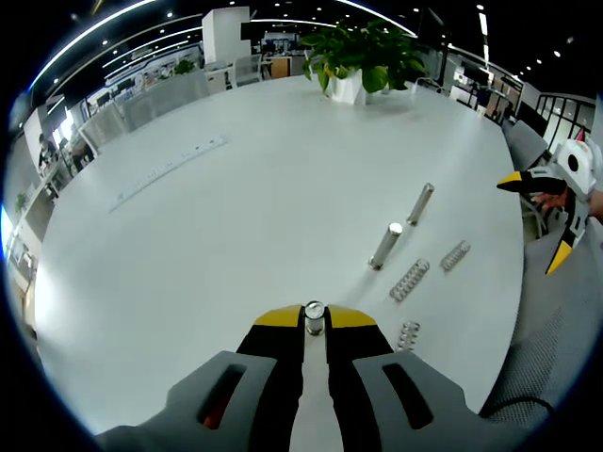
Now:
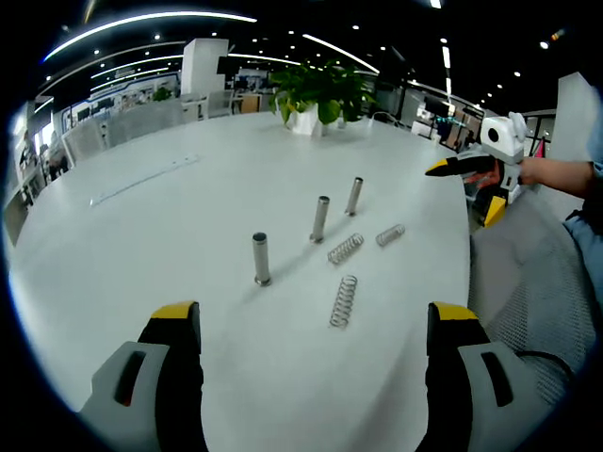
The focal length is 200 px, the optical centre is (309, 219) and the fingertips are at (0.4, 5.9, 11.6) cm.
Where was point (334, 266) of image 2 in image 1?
[395, 303]
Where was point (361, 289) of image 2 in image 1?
[423, 332]
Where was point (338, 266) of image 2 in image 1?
[400, 303]
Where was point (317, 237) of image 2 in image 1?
[377, 264]
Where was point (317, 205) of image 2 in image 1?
[385, 235]
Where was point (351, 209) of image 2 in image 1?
[415, 218]
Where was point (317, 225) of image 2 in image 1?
[381, 252]
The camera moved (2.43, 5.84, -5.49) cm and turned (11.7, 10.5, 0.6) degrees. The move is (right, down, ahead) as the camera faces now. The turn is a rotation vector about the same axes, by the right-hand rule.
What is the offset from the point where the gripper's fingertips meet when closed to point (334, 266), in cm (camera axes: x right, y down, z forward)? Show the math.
Match in image 1: (395, 303)
Lens distortion: too large to triangulate
Depth by eye ≈ 21.0 cm
Right of the camera = (x - centre x) × depth / focal length = (334 - 309) × 21.0 / 200 = 2.6 cm
Down from the camera = (y - centre y) × depth / focal length = (266 - 219) × 21.0 / 200 = 4.9 cm
From the fingertips = (right, down, depth) - fingertips = (2.6, 4.9, 21.0) - (0.4, 5.9, 11.6) = (2.2, -1.0, 9.4) cm
If I closed now, would that point be between the fingertips? no
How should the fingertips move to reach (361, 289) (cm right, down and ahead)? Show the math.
Match in image 1: (423, 332)
Lens distortion: too large to triangulate
Depth by eye ≈ 18.7 cm
Right of the camera ≈ 5.2 cm
Down from the camera ≈ 7.0 cm
From the fingertips = (right, down, depth) - fingertips = (5.2, 7.0, 18.7) - (0.4, 5.9, 11.6) = (4.8, 1.1, 7.1) cm
If I closed now, would that point be between the fingertips? no
